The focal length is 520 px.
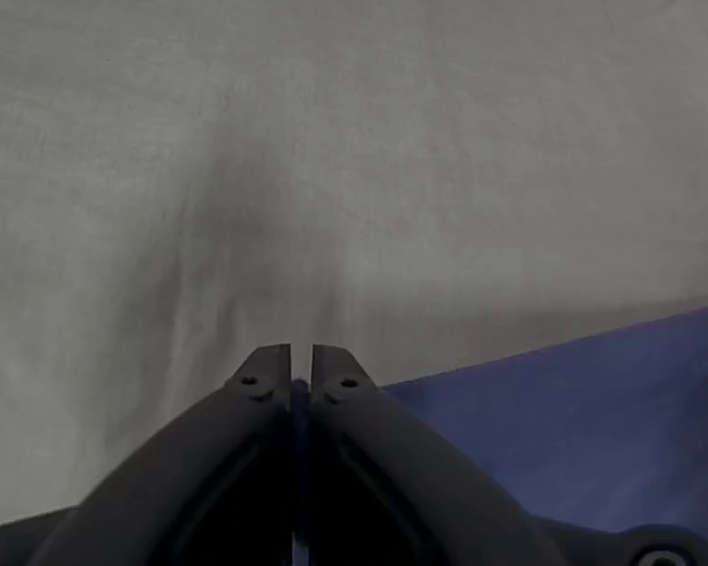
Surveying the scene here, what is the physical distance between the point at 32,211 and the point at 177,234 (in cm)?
7.4

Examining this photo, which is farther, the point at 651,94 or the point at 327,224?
the point at 651,94

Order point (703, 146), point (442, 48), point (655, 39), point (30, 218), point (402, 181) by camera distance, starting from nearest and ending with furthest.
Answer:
point (30, 218) → point (402, 181) → point (442, 48) → point (703, 146) → point (655, 39)

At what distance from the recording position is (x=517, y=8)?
0.402 metres

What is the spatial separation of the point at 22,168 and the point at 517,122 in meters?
0.306

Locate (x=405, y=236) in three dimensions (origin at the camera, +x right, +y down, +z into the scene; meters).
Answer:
(0.027, -0.023, 0.273)

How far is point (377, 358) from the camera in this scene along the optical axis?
0.799 feet

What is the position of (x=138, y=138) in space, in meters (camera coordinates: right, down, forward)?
(-0.114, -0.072, 0.252)

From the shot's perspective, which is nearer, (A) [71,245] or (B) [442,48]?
(A) [71,245]

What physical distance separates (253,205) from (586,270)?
0.642 feet

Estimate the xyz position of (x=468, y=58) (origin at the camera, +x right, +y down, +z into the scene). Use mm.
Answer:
(86, -158, 348)

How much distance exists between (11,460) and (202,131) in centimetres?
19.0

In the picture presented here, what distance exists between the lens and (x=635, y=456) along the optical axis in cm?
23.3

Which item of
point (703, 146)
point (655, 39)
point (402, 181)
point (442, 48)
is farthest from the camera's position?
point (655, 39)

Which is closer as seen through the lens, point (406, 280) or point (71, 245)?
point (71, 245)

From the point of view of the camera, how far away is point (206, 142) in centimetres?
26.2

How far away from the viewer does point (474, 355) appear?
257 millimetres

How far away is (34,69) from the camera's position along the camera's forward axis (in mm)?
249

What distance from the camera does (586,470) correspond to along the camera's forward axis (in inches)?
8.88

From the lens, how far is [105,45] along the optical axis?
0.268 m

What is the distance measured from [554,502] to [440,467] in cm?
17.4

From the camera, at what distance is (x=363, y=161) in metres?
0.285

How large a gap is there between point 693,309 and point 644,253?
2.13 inches
